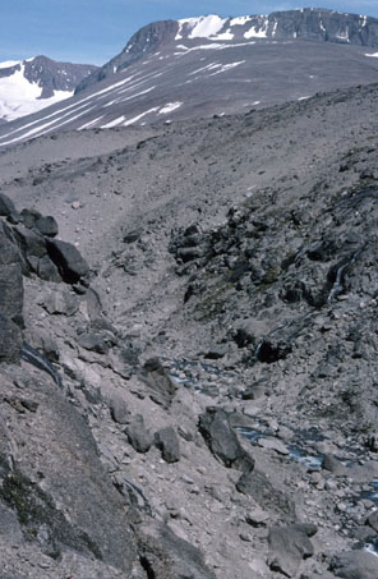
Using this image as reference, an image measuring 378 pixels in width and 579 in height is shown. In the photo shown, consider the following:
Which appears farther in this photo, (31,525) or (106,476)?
(106,476)

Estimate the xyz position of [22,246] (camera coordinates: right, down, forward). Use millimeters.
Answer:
(-4628, -1202, 17528)

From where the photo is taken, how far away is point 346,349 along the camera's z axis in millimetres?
19438

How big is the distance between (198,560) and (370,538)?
4.68 meters

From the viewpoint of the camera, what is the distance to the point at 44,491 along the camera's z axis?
24.5 ft

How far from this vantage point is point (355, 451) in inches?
634

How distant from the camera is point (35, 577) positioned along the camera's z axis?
5.84m

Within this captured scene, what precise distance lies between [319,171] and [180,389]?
67.9 feet

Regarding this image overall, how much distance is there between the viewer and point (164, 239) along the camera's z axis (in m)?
34.1

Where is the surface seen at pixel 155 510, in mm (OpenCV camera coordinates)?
(-543, 3541, 9979)

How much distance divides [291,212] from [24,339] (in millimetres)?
19550

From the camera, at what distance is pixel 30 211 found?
2197cm

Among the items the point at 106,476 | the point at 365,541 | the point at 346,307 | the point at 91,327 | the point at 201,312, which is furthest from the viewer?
the point at 201,312

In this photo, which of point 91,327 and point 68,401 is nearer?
point 68,401

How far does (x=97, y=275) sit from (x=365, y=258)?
50.6ft

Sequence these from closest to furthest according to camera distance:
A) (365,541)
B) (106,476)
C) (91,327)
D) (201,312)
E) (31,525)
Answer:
(31,525), (106,476), (365,541), (91,327), (201,312)

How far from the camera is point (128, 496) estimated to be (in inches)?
373

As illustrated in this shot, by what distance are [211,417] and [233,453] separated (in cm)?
102

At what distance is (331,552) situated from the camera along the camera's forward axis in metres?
11.3

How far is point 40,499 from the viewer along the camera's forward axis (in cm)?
731

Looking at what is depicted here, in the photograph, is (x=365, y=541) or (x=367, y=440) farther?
(x=367, y=440)

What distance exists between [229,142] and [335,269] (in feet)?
71.9

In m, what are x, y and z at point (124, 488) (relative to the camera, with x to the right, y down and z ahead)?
(-0.98, 3.03, 9.47)
